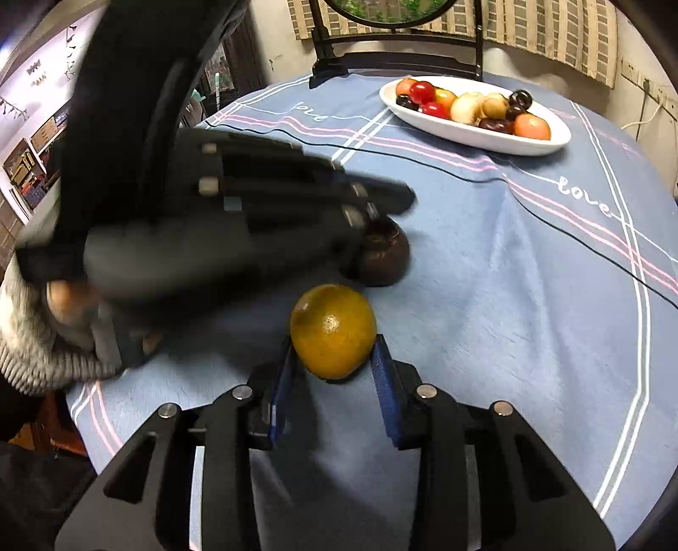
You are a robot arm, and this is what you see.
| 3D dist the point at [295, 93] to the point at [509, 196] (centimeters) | 45.7 |
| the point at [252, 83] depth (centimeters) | 123.6 |
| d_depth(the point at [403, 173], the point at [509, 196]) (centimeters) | 5.4 |
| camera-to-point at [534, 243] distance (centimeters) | 14.2 |
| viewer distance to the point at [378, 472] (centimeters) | 8.9 |
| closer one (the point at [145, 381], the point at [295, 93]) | point at [145, 381] |
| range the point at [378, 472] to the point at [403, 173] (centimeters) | 21.5 |
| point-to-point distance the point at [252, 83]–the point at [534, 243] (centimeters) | 173.9 |
